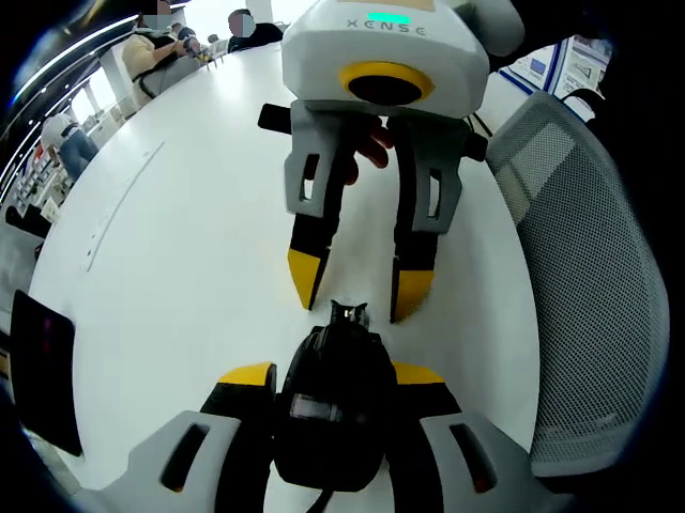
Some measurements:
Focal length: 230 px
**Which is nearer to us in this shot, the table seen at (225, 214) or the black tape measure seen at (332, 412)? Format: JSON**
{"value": "black tape measure"}

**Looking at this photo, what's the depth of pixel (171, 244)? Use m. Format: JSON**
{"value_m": 0.200}

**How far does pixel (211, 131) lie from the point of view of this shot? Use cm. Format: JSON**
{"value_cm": 30.9}

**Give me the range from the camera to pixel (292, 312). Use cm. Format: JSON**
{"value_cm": 17.2}

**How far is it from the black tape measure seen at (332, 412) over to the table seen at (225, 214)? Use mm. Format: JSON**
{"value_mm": 214}

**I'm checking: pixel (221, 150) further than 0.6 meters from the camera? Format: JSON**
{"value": false}

